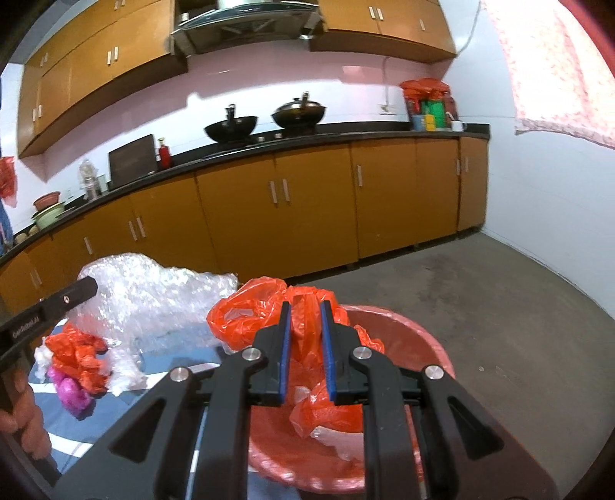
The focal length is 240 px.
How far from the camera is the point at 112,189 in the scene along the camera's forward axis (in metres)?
1.23

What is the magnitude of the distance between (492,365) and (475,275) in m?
0.62

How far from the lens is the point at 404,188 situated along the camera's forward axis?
1.21 m

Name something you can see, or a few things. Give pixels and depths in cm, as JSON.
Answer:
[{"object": "crumpled orange plastic bag", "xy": [261, 308], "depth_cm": 12.8}, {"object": "red liner", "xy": [423, 346], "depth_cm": 27.2}]

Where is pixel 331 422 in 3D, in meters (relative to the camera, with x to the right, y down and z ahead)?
(0.013, 0.087, 0.096)

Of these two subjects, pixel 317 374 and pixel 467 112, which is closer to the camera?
pixel 317 374

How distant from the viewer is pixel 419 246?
1.46 meters

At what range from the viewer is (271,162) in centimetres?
101.7

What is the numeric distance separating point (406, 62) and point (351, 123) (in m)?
0.84

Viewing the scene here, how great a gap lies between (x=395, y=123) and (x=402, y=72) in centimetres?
49.4

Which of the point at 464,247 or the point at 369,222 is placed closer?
the point at 369,222

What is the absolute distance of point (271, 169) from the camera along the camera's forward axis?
1.03 metres

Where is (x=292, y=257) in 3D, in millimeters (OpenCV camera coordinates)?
(-73, 32, 1231)

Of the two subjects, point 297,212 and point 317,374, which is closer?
point 317,374

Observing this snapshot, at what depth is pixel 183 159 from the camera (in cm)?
136.4

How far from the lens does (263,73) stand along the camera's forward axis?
1.26 metres

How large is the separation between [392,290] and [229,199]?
0.91 meters

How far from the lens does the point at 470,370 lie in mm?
618
